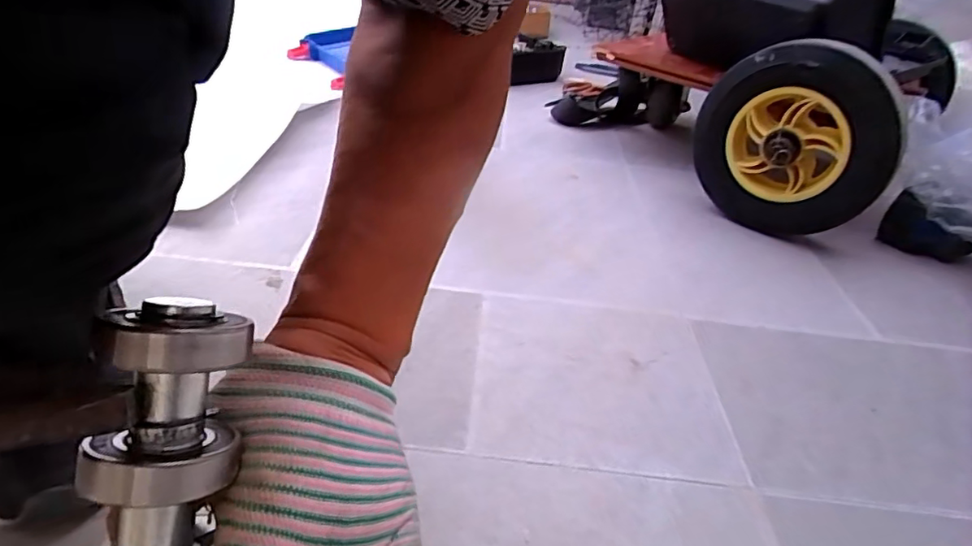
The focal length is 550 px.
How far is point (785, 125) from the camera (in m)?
0.64
